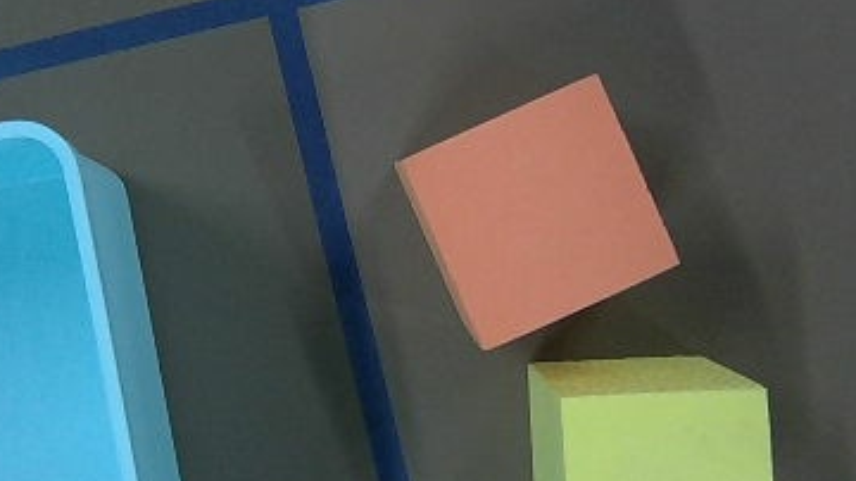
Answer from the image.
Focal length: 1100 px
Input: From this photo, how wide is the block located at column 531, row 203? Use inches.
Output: 2.5 in
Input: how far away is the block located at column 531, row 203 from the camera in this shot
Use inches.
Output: 12.6 in
